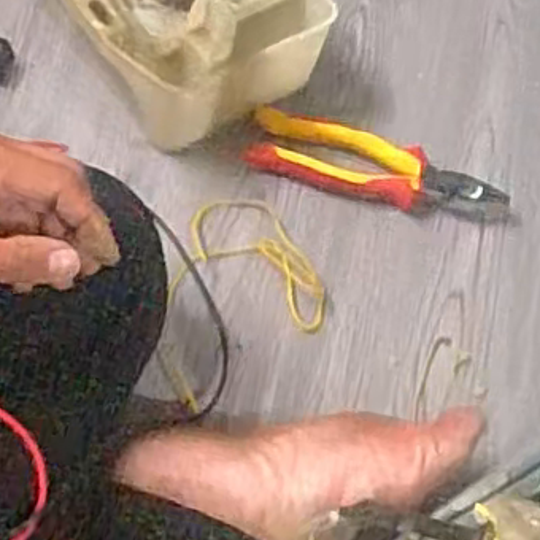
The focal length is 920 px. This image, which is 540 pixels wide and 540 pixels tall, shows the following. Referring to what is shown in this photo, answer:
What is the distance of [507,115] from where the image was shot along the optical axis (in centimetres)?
79.1

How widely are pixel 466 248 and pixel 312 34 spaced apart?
20.2 centimetres

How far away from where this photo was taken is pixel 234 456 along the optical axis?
545 mm

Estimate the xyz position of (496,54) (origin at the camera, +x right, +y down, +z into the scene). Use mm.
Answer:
(203, -193, 814)

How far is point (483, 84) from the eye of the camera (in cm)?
80.0

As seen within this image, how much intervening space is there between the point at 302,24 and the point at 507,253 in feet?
0.78

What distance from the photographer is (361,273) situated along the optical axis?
68.8 centimetres

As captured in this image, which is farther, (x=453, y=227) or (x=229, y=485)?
(x=453, y=227)

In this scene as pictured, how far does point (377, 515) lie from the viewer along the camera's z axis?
51.6 cm

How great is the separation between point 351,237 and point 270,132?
0.336 feet

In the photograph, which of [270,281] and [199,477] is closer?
[199,477]

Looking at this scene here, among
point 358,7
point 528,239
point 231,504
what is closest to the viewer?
point 231,504

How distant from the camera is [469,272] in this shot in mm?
710

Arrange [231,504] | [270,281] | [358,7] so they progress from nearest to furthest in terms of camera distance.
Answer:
1. [231,504]
2. [270,281]
3. [358,7]

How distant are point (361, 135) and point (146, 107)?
16.7 centimetres

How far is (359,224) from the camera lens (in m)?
0.70

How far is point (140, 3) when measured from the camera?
2.189 feet

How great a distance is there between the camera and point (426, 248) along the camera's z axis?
70.7 centimetres

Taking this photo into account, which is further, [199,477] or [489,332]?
[489,332]

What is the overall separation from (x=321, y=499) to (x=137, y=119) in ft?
1.05

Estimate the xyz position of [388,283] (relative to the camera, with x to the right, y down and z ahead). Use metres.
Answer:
(0.087, 0.008, 0.691)

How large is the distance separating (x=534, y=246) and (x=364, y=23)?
0.25 m

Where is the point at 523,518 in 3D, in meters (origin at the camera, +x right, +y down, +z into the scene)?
(0.141, 0.136, 0.546)
